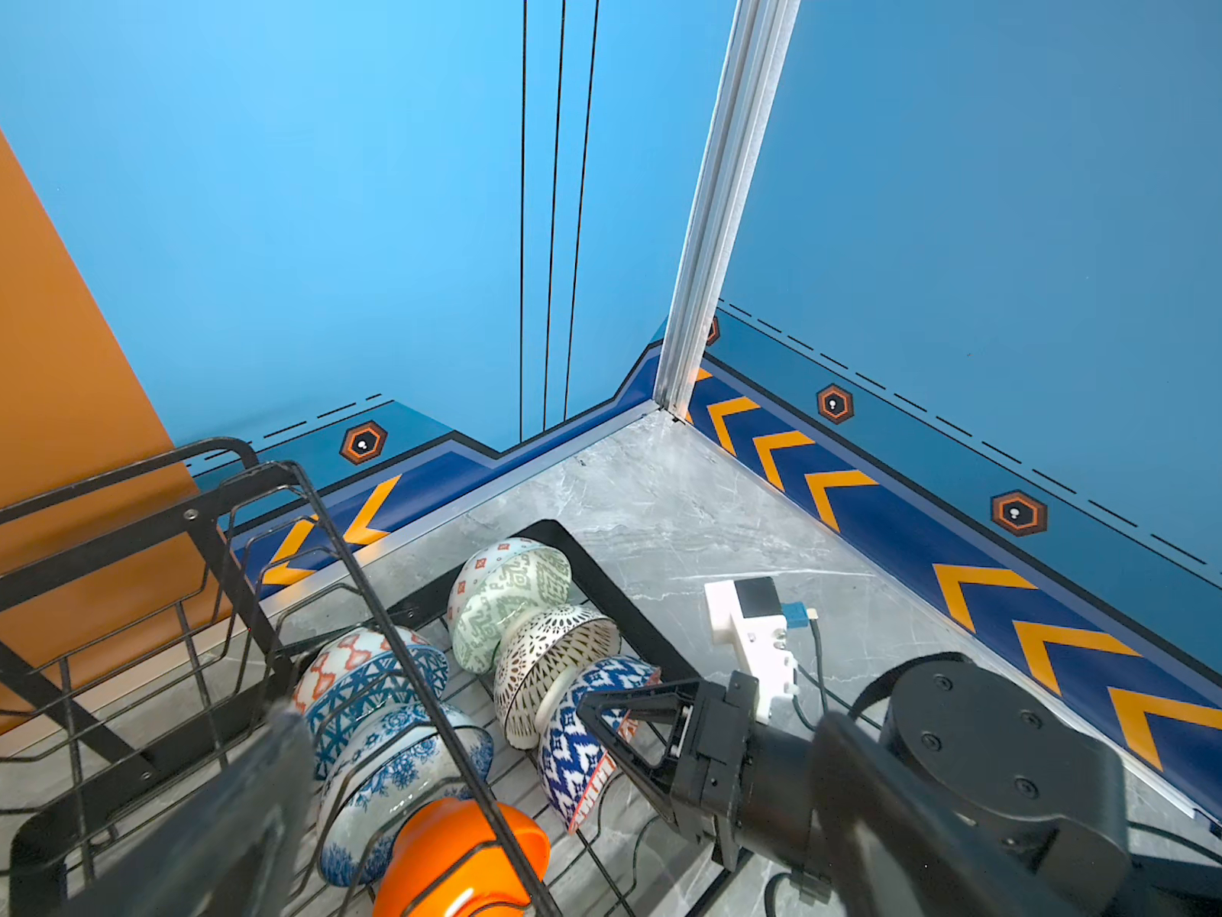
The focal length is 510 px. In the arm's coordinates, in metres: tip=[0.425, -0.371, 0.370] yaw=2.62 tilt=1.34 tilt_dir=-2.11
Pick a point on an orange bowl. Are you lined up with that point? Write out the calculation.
Orange bowl: at (447, 829)
Going straight down, the gripper lands at: (532, 895)
Error right in the image ≈ -0.044 m
Error up in the image ≈ 0.056 m
Image right, in the arm's axes = (cos(yaw), sin(yaw)) = (cos(2.62), sin(2.62)) = (-0.867, 0.498)
Image up, in the arm's axes = (-sin(yaw), cos(yaw)) = (-0.498, -0.867)
Move = error right × image right + error up × image up = -0.044 × (-0.867, 0.498) + 0.056 × (-0.498, -0.867) = (0.010, -0.070) m
Target = tip + move = (0.425, -0.371) + (0.010, -0.070) = (0.435, -0.441) m
Length of the move = √(0.010² + (-0.070)²) = 0.071 m
Lined up (within 0.02 m)? 0.071 ≥ 0.02, so no
